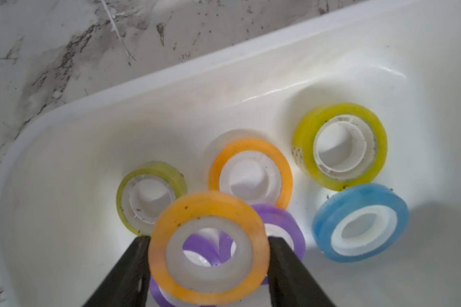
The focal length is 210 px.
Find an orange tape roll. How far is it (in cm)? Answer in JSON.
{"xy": [221, 284], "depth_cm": 8.7}
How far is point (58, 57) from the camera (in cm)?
14.4
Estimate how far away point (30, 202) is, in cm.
9.8
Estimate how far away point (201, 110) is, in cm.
14.1
